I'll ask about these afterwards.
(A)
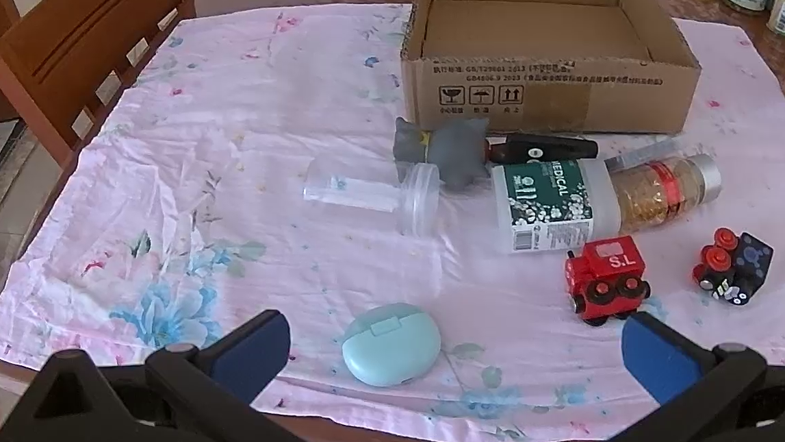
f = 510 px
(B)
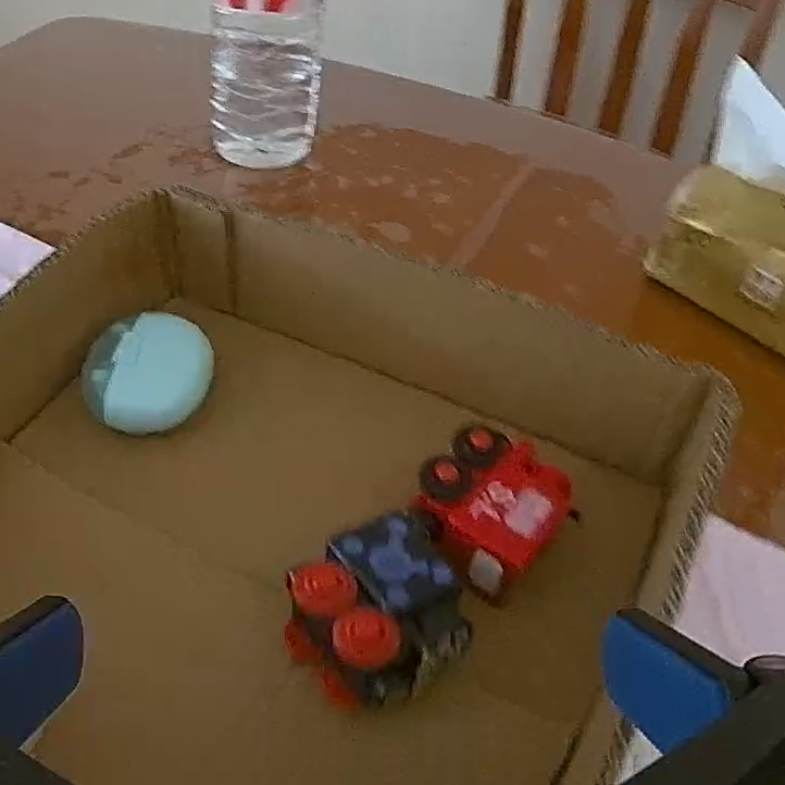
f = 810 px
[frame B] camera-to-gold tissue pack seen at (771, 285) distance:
36 centimeters
